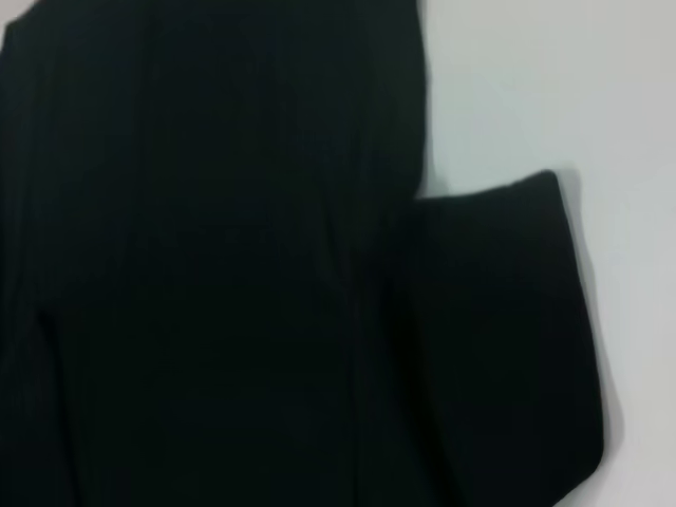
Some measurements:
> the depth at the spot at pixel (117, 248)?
472 millimeters
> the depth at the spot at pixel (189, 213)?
434 millimeters
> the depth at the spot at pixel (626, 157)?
274 millimeters
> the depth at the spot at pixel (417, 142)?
339 millimeters
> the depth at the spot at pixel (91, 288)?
478 millimeters
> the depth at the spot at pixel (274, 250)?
374 millimeters
